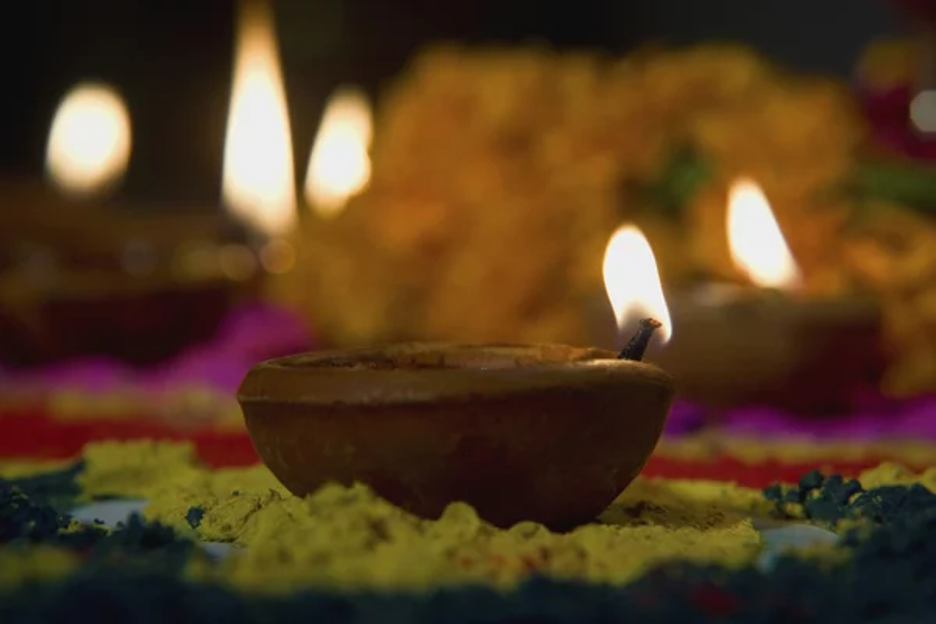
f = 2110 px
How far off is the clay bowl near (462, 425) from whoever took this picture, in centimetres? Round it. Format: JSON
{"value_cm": 31}

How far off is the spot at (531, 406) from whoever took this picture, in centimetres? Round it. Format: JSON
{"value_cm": 31}

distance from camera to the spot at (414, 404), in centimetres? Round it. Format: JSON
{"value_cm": 31}

